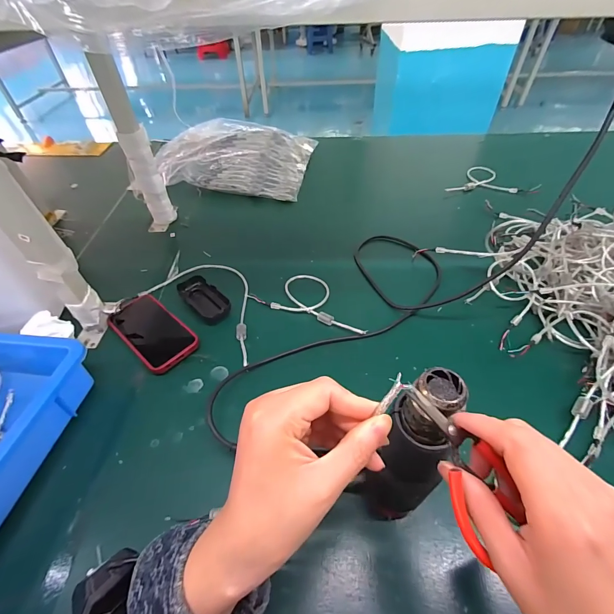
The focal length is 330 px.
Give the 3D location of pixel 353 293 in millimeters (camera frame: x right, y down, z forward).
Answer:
(84, -24, 596)

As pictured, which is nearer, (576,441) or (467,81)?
(576,441)

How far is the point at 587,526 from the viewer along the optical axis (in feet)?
0.470

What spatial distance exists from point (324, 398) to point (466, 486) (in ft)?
0.305

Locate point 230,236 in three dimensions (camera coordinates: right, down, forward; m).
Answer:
(-0.168, -0.154, 0.723)

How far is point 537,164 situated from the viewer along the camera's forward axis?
42.82 inches

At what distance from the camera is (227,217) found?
2.522ft

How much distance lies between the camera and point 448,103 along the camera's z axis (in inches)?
60.18

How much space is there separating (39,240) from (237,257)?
1.027ft

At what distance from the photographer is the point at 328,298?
58.7 cm

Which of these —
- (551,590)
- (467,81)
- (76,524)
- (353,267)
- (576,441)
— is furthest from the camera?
(467,81)

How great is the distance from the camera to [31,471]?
383 mm

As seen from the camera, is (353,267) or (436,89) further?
(436,89)

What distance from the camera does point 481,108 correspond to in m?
1.513

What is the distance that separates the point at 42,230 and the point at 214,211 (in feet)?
1.307

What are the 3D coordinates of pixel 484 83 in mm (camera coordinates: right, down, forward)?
(786, -994, 1473)

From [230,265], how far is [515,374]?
1.665ft

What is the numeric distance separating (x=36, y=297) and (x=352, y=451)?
0.569 metres

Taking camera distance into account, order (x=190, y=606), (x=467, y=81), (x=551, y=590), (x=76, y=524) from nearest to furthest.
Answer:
(x=551, y=590) → (x=190, y=606) → (x=76, y=524) → (x=467, y=81)

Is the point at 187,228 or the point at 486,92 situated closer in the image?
the point at 187,228

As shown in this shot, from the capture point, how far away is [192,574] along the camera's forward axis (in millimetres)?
188

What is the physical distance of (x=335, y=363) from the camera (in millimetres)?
502

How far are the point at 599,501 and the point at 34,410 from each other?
486mm
